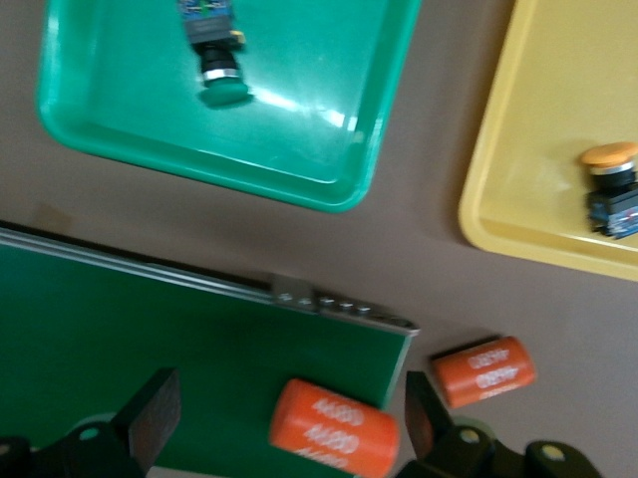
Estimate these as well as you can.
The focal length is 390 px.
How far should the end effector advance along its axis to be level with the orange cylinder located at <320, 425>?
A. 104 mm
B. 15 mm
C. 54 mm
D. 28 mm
A
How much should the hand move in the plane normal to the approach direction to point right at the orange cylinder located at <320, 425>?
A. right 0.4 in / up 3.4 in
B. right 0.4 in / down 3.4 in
B
